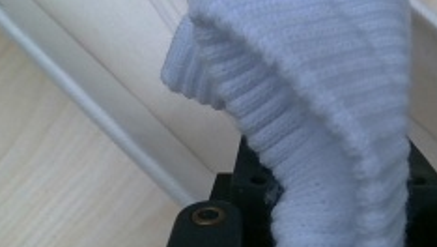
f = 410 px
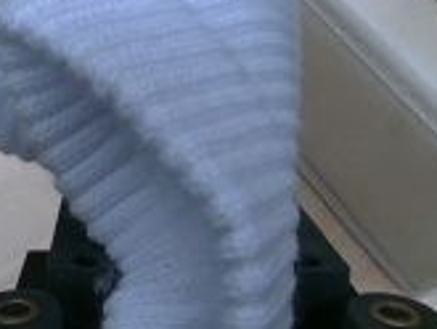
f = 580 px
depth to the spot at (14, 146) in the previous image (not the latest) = 27 cm
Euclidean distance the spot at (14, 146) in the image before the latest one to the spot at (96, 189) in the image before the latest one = 6 cm
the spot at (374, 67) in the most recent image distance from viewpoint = 18 cm
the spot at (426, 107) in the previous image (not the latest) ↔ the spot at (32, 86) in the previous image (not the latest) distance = 24 cm
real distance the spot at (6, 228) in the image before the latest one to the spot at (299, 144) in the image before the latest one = 24 cm
